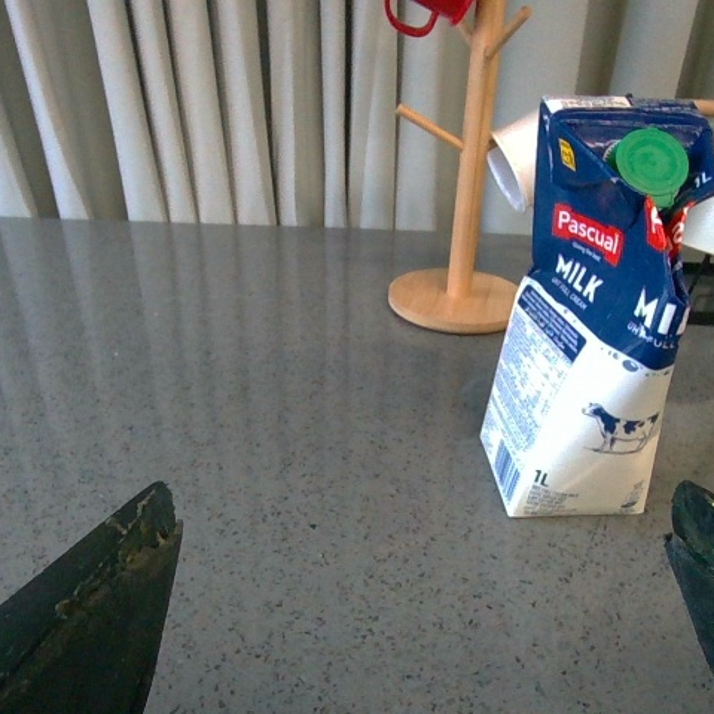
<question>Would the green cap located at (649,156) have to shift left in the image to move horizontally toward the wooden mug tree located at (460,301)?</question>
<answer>yes</answer>
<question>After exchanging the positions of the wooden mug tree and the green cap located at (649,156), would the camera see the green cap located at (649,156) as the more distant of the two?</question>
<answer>yes</answer>
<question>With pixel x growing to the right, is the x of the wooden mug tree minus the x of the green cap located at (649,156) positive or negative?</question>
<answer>negative</answer>
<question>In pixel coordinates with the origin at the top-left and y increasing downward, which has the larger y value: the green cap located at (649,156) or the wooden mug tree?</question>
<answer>the wooden mug tree</answer>
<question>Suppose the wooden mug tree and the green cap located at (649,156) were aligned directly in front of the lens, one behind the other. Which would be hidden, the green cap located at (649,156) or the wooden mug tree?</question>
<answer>the wooden mug tree</answer>
